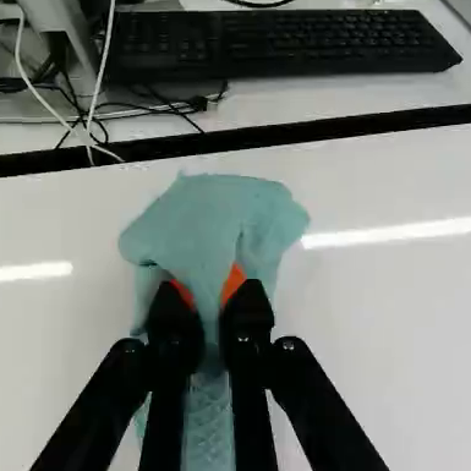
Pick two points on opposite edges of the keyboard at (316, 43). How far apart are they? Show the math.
True span ≈ 42.6 cm
Edges: (110, 48), (445, 40)
Span in pixels = sqrt((445 - 110)^2 + (48 - 40)^2) = 335 px
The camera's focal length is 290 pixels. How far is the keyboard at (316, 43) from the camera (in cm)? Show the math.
Distance = focal length * true span / span in pixels = 290 * 42.6 / 335 = 36.9 cm
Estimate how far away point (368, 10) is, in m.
0.403
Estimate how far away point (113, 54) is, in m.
0.338
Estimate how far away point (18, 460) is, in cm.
20.9
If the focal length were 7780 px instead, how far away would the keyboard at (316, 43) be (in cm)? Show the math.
Distance = focal length * true span / span in pixels = 7780 * 42.6 / 335 = 989.3 cm
